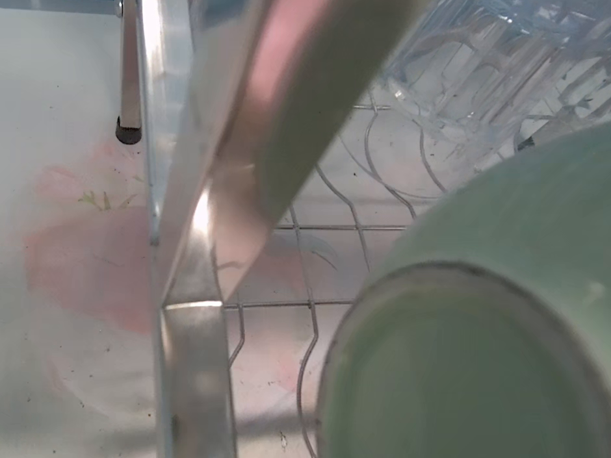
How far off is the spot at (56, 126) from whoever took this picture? About 9.6in
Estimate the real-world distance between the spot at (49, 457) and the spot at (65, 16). About 10.6in
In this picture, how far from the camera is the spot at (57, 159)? About 9.3in
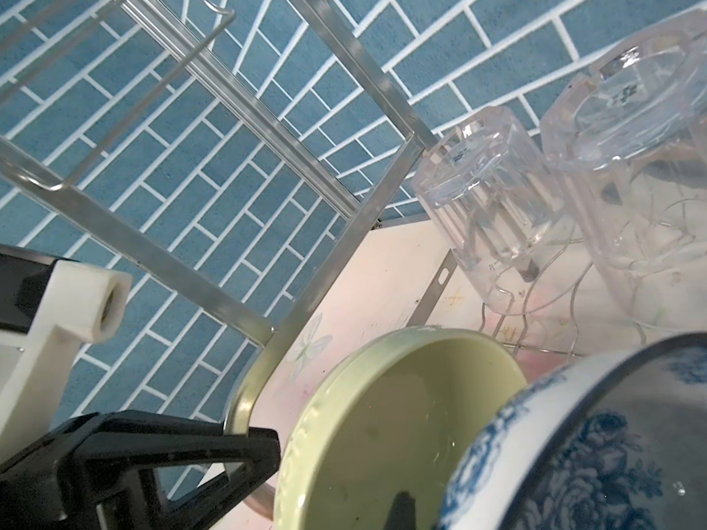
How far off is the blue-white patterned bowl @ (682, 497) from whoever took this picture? About 4.1in
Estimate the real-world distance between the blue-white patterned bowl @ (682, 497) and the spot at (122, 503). About 8.1in
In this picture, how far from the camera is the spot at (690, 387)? About 3.5in
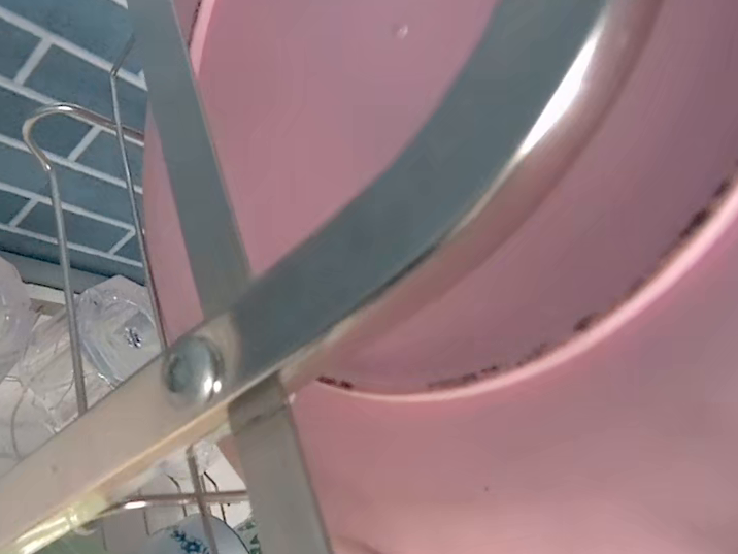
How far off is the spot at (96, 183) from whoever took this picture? About 18.9in
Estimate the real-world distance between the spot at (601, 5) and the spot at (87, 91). About 15.7in
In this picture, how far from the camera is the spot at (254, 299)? About 3.7in
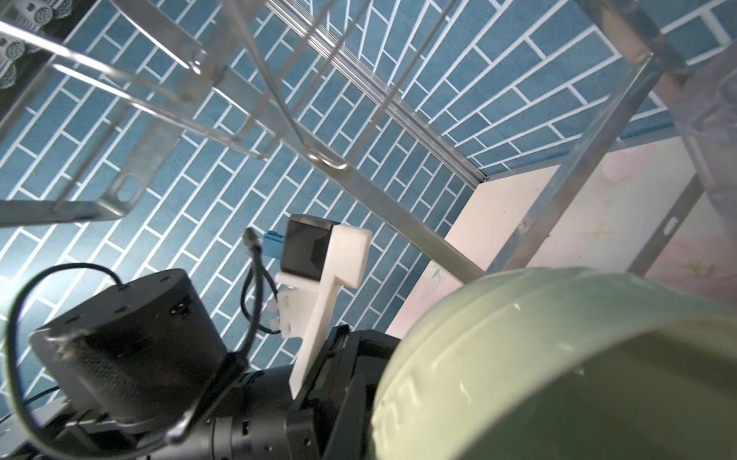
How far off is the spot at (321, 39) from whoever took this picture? About 22.1in
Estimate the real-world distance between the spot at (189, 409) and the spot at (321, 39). About 25.8in
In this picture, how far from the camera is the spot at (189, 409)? About 4.7in
